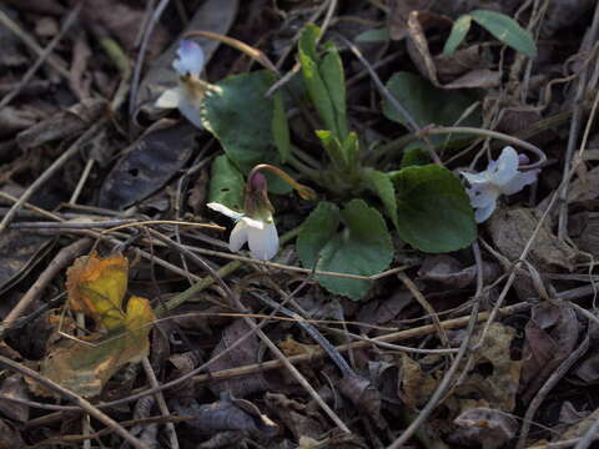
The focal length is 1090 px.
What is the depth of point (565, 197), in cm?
29.8
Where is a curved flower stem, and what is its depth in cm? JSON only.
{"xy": [492, 136], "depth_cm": 30.3}
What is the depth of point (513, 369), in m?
0.270
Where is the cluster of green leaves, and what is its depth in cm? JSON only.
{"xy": [345, 167], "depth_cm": 31.8}
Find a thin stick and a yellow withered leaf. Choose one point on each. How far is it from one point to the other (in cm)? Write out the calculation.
Thin stick: pixel (255, 328), depth ≈ 27.6 cm
Yellow withered leaf: pixel (100, 352), depth ≈ 27.6 cm
Gap across the image ≈ 4.0 cm
Depth gap = 27.6 - 27.6 = 0.0 cm
Straight-line distance = √(gap across the image² + depth gap²) = √(4.0² + 0.0²) = 4.0 cm
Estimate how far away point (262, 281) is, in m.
0.295
